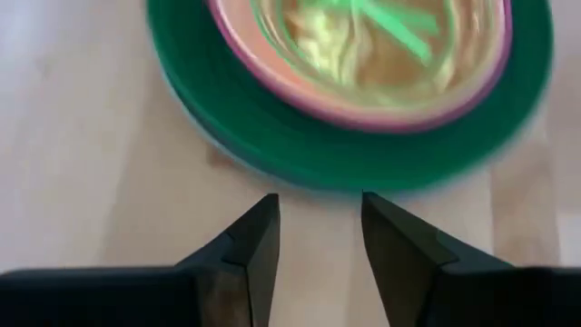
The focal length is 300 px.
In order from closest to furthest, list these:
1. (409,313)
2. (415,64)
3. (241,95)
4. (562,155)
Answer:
(409,313), (241,95), (415,64), (562,155)

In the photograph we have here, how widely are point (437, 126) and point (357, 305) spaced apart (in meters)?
0.106

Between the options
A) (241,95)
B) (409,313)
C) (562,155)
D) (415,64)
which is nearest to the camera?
(409,313)

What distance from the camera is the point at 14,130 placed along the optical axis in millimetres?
169

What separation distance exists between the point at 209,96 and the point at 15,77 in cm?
12.9

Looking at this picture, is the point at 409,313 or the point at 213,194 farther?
the point at 213,194

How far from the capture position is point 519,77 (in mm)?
177

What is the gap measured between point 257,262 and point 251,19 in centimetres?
14.9

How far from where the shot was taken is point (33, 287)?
0.035m

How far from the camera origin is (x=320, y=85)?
0.160 metres

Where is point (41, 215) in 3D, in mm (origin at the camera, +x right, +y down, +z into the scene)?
(-134, 27, 158)

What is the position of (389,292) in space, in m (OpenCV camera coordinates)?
(0.028, 0.036, 0.083)

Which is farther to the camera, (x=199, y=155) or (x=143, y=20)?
(x=143, y=20)

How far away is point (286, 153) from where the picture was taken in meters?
0.142

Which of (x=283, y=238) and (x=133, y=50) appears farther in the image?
(x=133, y=50)

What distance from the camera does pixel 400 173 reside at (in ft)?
0.467

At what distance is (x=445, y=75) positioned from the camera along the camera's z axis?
172mm

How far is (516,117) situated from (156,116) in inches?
8.15

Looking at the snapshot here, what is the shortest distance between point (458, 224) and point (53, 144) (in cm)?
24.7

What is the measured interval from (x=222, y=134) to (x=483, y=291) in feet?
0.383

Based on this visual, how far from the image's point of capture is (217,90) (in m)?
0.154

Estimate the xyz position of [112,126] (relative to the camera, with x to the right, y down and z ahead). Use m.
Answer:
(-0.106, -0.023, 0.175)

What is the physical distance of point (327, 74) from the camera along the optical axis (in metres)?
0.173
